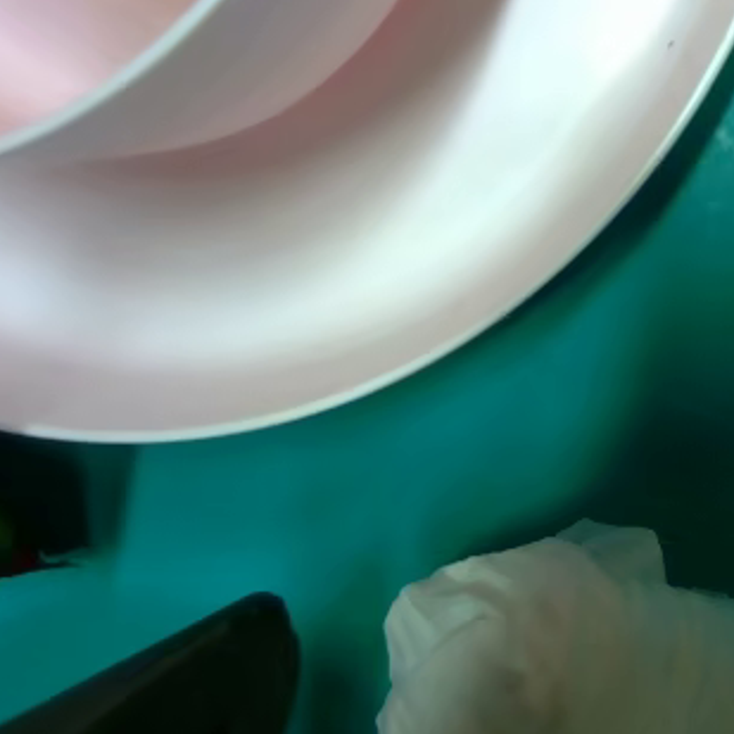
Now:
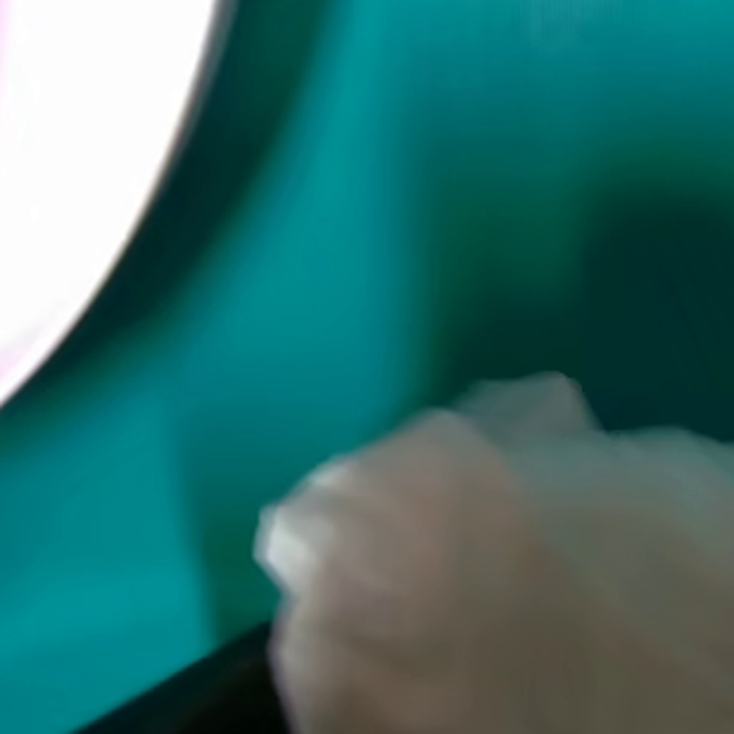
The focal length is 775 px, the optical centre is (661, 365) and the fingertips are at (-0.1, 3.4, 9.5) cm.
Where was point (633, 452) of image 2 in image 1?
[699, 606]
